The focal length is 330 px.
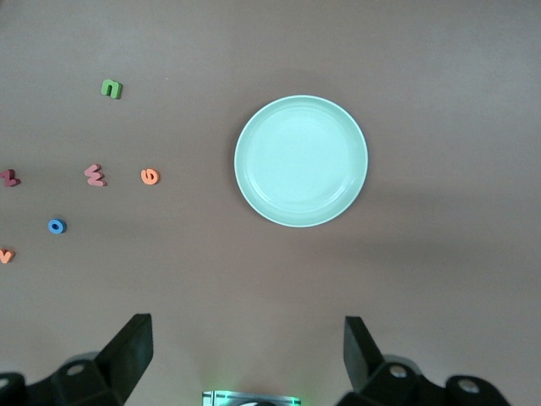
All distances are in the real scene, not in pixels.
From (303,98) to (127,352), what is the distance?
0.413 m

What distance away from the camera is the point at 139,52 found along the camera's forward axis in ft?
1.548

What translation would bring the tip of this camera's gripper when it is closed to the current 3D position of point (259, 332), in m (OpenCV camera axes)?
(-0.013, 0.177, 0.439)

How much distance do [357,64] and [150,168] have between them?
0.353 m

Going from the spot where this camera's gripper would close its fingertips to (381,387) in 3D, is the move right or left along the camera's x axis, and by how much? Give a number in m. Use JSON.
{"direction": "right", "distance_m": 0.043}

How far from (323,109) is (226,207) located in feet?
0.709

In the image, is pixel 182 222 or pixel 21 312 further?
pixel 21 312

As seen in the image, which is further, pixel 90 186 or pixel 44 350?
pixel 44 350

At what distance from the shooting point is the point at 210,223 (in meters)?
0.544

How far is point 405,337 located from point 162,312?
44.8 centimetres

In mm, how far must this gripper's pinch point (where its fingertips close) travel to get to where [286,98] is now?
364

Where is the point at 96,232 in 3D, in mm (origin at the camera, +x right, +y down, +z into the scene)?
(-299, 47, 553)

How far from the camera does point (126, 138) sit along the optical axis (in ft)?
1.664

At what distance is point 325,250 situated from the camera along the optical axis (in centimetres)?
55.4

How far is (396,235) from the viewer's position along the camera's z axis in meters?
0.543

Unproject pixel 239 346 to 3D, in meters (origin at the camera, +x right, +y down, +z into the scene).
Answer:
(-0.062, 0.267, 0.612)

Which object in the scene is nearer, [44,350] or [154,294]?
[154,294]

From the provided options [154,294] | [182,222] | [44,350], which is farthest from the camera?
[44,350]

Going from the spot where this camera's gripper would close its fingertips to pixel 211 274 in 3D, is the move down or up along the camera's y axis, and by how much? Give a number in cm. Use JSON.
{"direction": "down", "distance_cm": 6.3}

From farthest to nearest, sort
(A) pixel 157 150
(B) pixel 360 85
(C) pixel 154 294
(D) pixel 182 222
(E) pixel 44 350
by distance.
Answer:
1. (E) pixel 44 350
2. (C) pixel 154 294
3. (D) pixel 182 222
4. (A) pixel 157 150
5. (B) pixel 360 85

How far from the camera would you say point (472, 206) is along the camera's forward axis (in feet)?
1.730

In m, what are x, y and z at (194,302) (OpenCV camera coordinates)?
(-0.140, 0.176, 0.588)

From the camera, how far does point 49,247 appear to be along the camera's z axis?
1.850 feet

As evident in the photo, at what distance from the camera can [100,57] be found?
474mm

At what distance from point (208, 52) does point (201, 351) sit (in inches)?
20.50

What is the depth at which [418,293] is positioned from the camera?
572mm

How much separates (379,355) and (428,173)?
462 millimetres
